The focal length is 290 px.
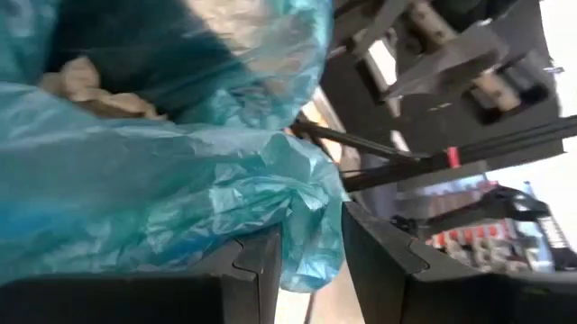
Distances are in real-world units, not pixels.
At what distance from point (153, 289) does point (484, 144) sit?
2.353 ft

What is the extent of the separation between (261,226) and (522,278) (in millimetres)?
58

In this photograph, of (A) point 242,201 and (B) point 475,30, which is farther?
(B) point 475,30

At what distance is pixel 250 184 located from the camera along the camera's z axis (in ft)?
0.29

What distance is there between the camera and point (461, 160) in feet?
2.08

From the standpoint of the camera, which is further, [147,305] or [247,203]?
[247,203]

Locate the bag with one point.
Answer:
[90,85]

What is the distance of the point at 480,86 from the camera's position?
0.654ft

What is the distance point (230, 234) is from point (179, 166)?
28 mm

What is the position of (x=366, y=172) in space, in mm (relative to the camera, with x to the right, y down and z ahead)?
(203, 20, 785)

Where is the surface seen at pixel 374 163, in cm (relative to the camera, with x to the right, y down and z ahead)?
(23.2, -0.5, 80.9)

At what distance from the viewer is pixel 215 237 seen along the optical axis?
0.264 ft

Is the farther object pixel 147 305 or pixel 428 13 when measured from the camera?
pixel 428 13

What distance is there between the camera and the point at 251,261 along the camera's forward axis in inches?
2.46

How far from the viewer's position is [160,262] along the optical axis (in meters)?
0.08

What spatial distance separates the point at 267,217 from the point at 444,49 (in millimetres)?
169

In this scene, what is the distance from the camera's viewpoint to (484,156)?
1.998 ft

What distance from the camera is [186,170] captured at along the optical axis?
0.09m
